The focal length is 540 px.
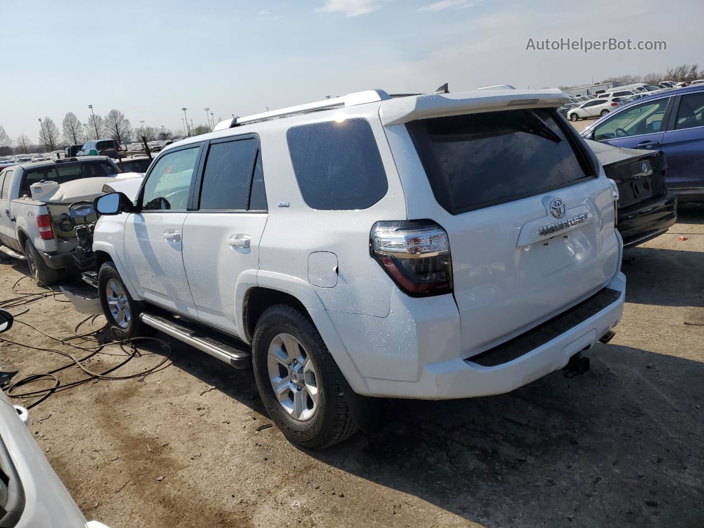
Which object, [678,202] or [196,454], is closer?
[196,454]

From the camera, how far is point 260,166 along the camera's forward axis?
3.36m

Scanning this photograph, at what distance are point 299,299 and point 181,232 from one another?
1.51m

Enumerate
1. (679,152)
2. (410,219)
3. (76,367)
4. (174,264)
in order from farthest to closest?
(679,152) > (76,367) > (174,264) > (410,219)

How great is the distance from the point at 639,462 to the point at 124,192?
5.92 m

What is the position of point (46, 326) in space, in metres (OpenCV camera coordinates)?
(-3.62, 0.74, 6.38)

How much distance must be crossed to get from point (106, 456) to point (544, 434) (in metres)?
2.73

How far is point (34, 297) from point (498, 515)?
7480mm

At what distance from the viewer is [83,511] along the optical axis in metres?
2.93

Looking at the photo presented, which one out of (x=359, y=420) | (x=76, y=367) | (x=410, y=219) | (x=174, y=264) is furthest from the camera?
(x=76, y=367)

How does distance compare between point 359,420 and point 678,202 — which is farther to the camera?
point 678,202

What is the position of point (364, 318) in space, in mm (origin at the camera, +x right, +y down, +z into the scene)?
(62, 258, 2561)

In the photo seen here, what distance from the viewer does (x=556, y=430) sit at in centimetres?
313

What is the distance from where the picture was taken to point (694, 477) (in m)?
2.63

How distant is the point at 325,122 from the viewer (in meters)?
2.92

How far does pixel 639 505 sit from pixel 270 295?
2.19 meters

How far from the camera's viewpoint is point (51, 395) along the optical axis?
448 cm

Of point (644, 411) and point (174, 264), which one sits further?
point (174, 264)

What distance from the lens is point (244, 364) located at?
140 inches

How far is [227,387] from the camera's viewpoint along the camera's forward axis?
169 inches

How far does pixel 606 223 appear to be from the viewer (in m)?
3.18

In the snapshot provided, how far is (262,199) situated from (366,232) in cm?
99

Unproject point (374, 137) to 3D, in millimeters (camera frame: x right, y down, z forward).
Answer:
(109, -617, 2629)
